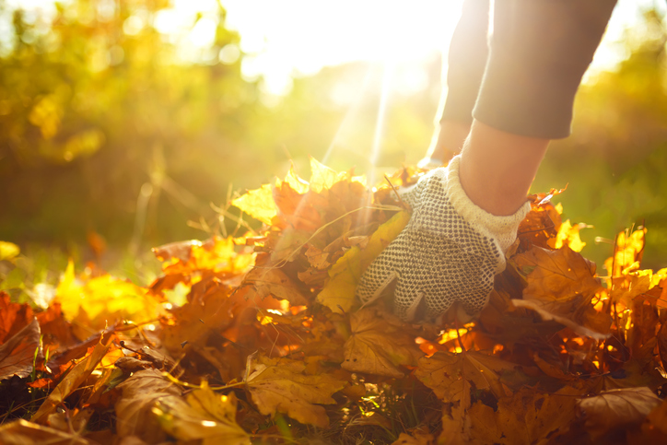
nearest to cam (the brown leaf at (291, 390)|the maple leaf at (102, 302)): The brown leaf.
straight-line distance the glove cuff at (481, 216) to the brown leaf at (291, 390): 9.3 inches.
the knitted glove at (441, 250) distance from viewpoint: 17.4 inches.
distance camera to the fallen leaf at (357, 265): 18.6 inches.
